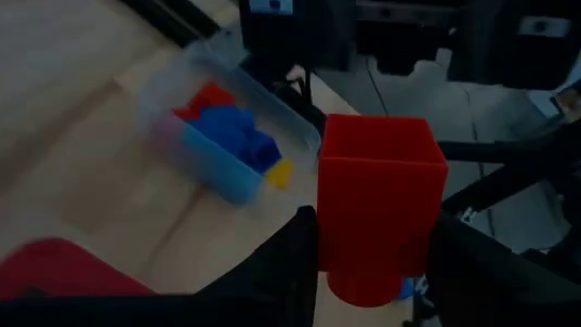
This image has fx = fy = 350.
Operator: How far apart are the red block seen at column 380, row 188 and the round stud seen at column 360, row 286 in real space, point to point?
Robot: 3.6 cm
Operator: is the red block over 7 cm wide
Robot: no
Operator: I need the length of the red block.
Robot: 5.9 cm
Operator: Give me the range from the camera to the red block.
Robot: 8.7 cm
